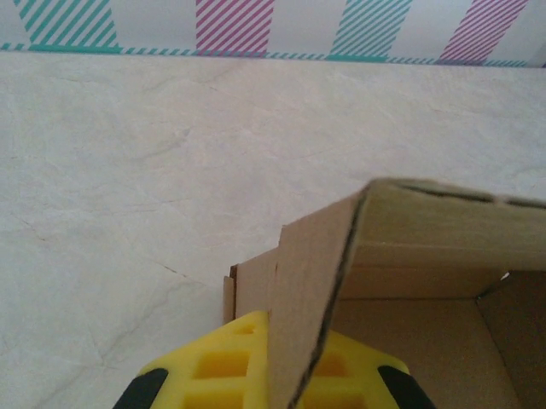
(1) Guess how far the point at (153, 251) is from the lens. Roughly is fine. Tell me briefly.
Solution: From the viewpoint of this photo, the point at (153, 251) is 0.24 metres away.
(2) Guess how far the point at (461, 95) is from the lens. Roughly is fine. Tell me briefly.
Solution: From the viewpoint of this photo, the point at (461, 95) is 0.43 metres away.
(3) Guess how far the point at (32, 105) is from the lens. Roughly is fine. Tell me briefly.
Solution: From the viewpoint of this photo, the point at (32, 105) is 0.30 metres away.
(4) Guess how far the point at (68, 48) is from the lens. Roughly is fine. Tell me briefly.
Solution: From the viewpoint of this photo, the point at (68, 48) is 0.37 metres away.
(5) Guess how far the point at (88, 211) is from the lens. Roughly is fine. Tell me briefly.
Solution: From the viewpoint of this photo, the point at (88, 211) is 0.25 metres away.
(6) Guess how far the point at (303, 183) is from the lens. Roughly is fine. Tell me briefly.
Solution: From the viewpoint of this photo, the point at (303, 183) is 0.30 metres away.
